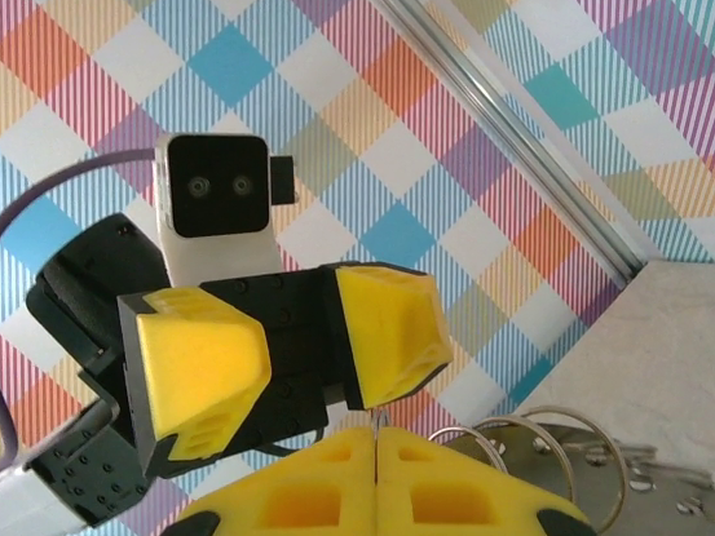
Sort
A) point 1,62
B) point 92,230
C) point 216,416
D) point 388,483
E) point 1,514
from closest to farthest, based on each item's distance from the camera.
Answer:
1. point 388,483
2. point 216,416
3. point 92,230
4. point 1,514
5. point 1,62

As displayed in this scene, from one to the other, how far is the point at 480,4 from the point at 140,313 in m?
0.642

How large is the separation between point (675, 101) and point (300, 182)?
47.5 cm

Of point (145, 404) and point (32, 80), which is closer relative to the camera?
point (145, 404)

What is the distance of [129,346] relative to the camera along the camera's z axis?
0.148 m

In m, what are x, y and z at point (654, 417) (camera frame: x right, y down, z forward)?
(0.325, 0.164, 0.545)

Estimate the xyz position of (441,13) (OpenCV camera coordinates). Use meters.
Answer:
(0.119, -0.361, 0.710)

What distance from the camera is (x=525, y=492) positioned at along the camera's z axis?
0.067m

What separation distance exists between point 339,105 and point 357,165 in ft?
0.304

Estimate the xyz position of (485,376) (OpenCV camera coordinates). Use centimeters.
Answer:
(20.4, 17.3, 80.6)

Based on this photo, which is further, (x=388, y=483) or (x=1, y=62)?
(x=1, y=62)

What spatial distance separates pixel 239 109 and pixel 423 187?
0.292 metres

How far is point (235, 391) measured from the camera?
0.128m

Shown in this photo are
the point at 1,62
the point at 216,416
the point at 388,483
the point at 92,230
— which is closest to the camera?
the point at 388,483

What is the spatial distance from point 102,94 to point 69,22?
102 mm

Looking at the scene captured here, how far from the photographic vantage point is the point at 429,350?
0.535 ft

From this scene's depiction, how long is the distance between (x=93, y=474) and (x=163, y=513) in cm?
53.0

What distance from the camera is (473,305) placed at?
31.38 inches

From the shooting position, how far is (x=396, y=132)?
0.763 m

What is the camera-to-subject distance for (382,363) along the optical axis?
0.185 m

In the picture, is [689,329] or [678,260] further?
[678,260]

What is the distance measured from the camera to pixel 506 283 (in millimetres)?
805

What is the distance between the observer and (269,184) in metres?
0.221
